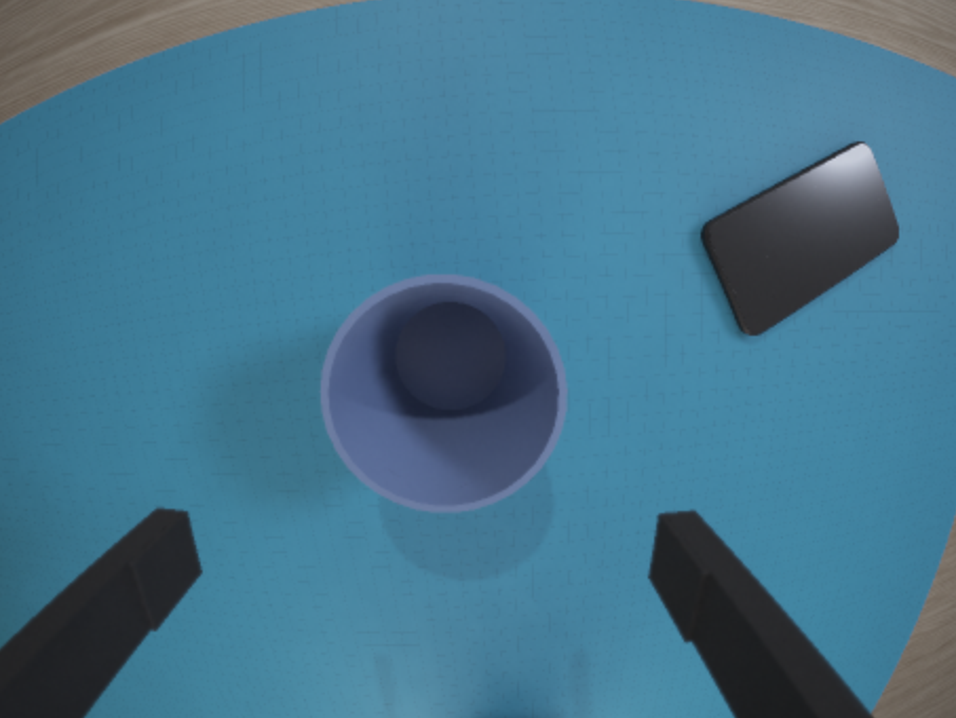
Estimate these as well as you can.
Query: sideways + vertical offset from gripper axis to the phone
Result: Right: 19.6 cm; up: 8.3 cm
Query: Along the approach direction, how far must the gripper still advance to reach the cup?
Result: 16.6 cm
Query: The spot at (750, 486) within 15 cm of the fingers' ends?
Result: Nope
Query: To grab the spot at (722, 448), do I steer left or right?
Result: Right
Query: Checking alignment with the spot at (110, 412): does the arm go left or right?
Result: Left
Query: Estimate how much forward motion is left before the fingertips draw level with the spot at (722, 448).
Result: 17.0 cm
